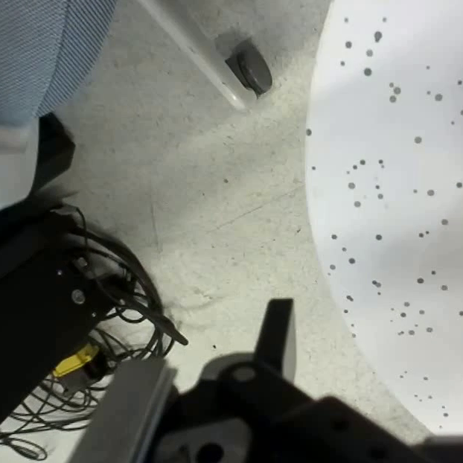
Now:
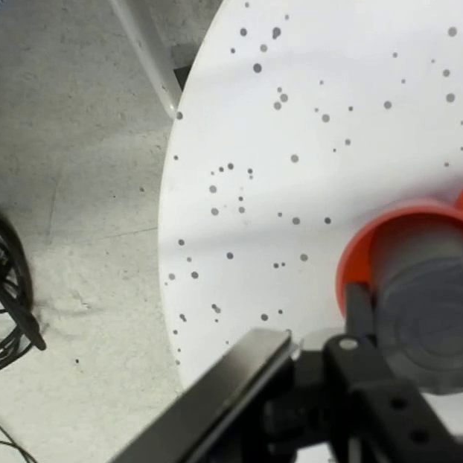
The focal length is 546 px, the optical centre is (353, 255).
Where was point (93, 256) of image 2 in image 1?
[201, 252]
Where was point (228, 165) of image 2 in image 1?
[360, 162]
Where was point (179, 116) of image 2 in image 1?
[308, 131]
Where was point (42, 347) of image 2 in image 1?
[185, 342]
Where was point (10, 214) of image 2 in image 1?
[119, 235]
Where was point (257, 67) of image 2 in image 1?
[367, 71]
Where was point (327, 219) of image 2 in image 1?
[458, 183]
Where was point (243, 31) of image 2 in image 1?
[348, 44]
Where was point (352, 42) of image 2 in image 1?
[449, 23]
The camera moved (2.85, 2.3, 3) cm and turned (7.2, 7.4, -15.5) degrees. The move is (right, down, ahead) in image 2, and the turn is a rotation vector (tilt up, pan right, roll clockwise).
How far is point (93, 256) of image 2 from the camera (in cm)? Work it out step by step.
In image 1: (201, 252)
Lens distortion: small
Corrected for the turn = (201, 252) rotated by (-7.2, -7.4, 15.5) degrees = (119, 269)
Parallax in x = 119 − 93 = 26 px
Pixels from centre = 119 − 353 = -234 px
Depth = (focal length × move right − pixels from centre × move ahead) ÷ parallax = (546 × 2.85 − (-234) × 3) ÷ 26 = (1556.1 − (-702)) ÷ 26 = 2258.1 ÷ 26 = 86.8 cm
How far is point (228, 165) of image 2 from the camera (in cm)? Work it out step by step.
In image 1: (360, 162)
Lens distortion: small
Corrected for the turn = (360, 162) rotated by (-7.2, -7.4, 15.5) degrees = (306, 226)
Parallax in x = 306 − 228 = 78 px
Pixels from centre = 306 − 353 = -47 px
Depth = (focal length × move right − pixels from centre × move ahead) ÷ parallax = (546 × 2.85 − (-47) × 3) ÷ 78 = (1556.1 − (-141)) ÷ 78 = 1697.1 ÷ 78 = 21.8 cm
